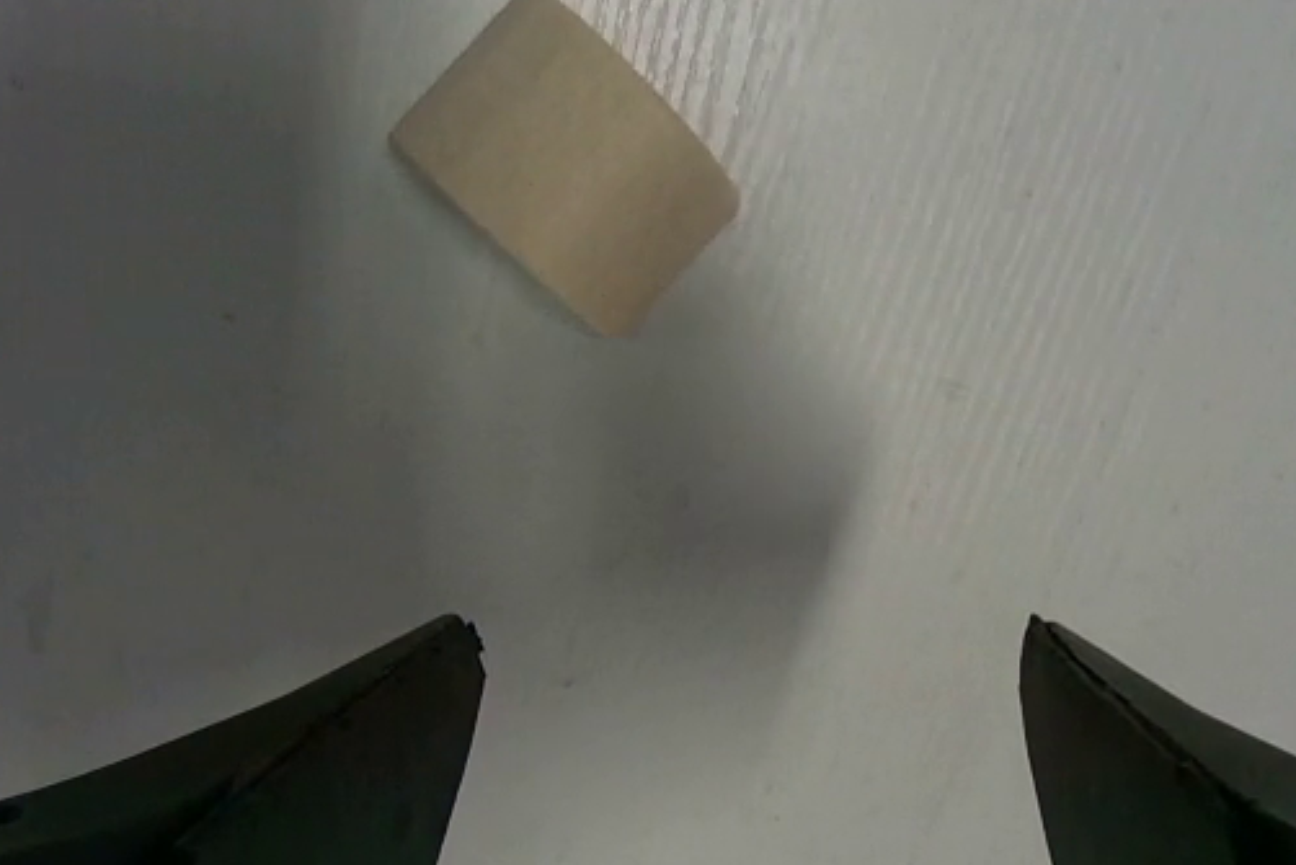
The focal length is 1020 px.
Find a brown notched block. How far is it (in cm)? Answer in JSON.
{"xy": [543, 135], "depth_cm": 13.1}
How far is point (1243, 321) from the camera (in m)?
0.202
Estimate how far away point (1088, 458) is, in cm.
20.3
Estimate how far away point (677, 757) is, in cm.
20.1
